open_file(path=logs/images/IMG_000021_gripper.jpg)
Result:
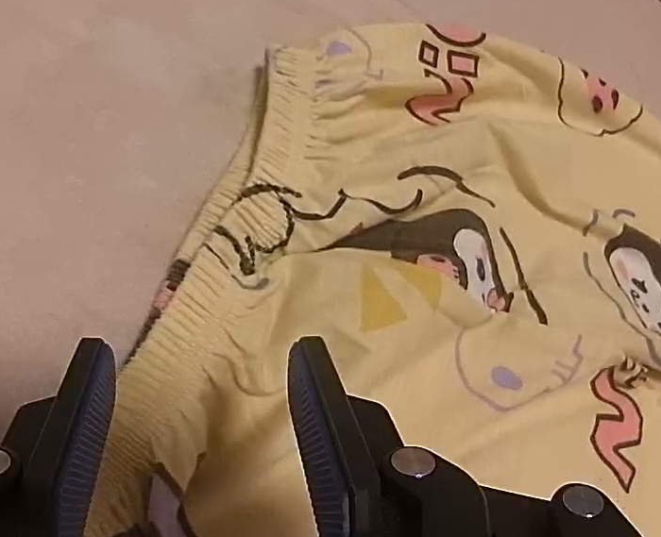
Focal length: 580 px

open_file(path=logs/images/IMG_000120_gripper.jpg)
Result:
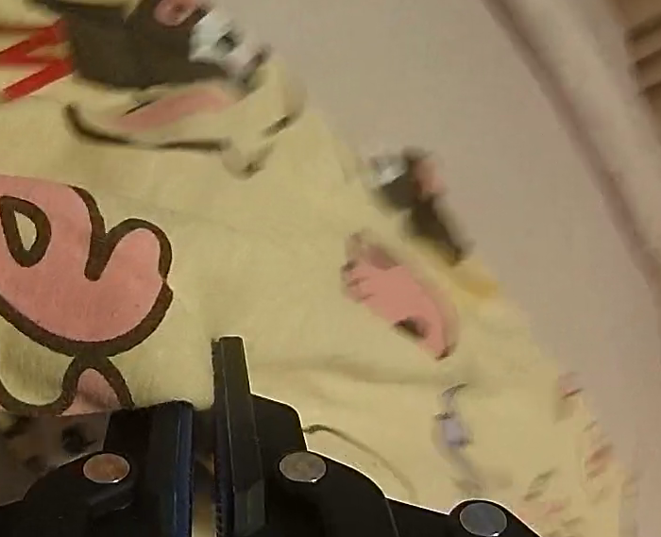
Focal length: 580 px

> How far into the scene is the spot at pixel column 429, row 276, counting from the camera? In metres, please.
0.289
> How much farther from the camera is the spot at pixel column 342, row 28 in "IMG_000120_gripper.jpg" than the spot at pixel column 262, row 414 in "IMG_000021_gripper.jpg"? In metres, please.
0.164
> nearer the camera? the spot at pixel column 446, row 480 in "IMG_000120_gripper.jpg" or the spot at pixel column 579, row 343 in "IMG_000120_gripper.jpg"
spot at pixel column 446, row 480 in "IMG_000120_gripper.jpg"
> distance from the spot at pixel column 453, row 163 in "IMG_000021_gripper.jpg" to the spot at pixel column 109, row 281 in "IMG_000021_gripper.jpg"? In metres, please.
0.154
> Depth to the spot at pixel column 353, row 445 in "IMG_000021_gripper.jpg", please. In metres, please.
0.087
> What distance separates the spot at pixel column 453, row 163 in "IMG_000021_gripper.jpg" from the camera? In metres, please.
0.253
